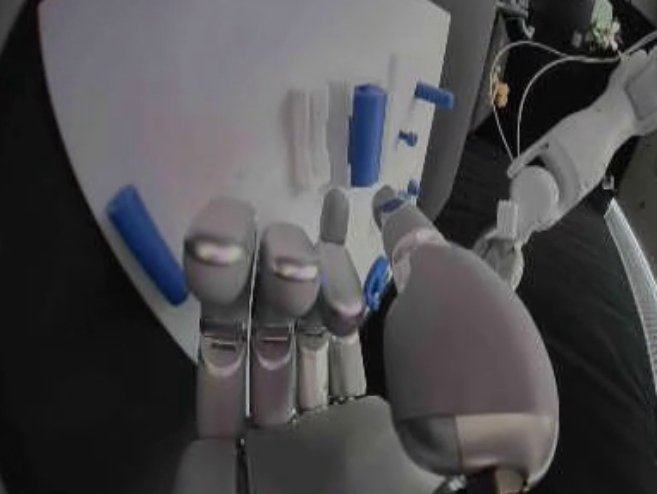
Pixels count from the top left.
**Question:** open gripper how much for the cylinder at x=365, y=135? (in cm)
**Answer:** 2.3 cm

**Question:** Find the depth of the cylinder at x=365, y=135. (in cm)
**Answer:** 15.0 cm

